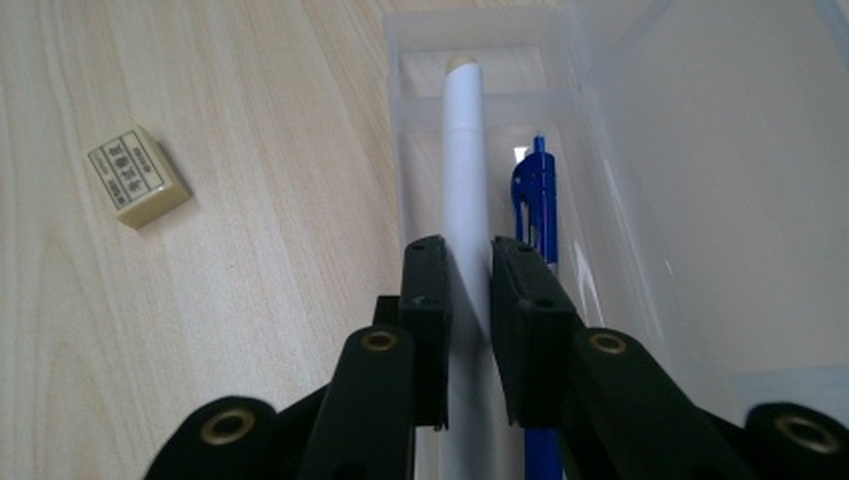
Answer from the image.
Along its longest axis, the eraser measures 3.3 cm.
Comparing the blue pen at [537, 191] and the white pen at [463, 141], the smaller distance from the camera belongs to the white pen.
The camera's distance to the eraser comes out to 15.3 cm.
